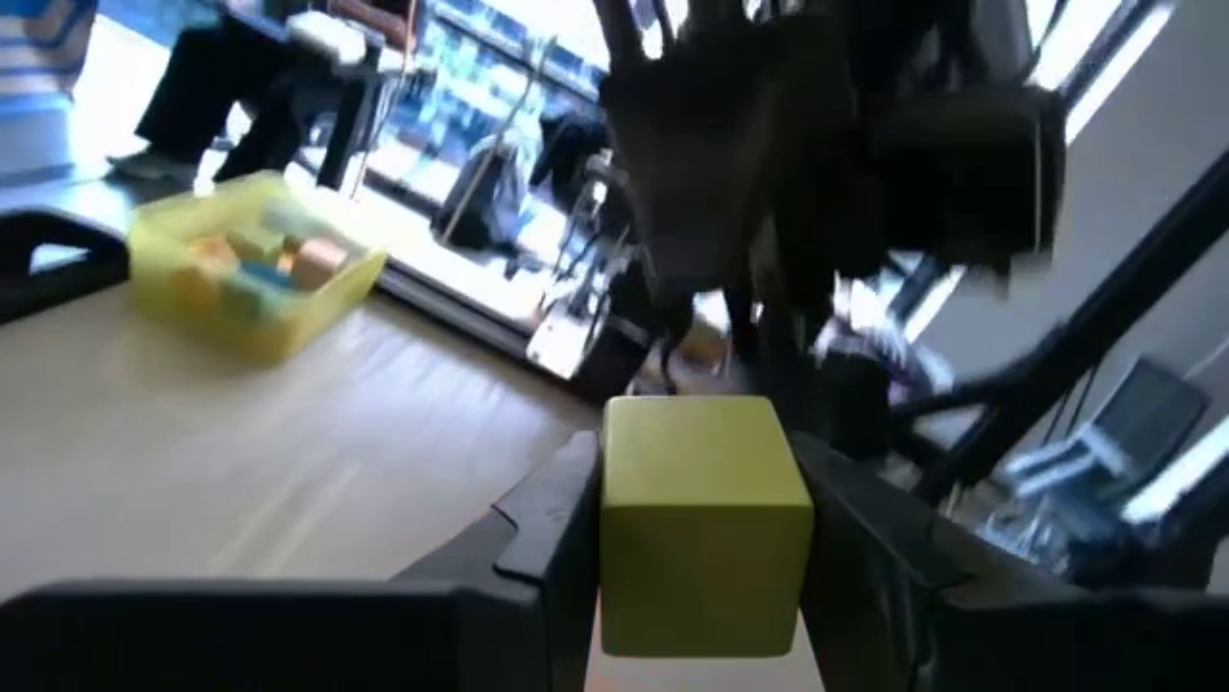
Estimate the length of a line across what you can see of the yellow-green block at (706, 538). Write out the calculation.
Actual span: about 3.9 cm
Edges: (706, 398), (706, 656)
Apparent span = 656 - 398 = 258 px
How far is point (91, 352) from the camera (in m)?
0.382
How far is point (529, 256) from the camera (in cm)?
310.7
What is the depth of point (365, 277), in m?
0.554
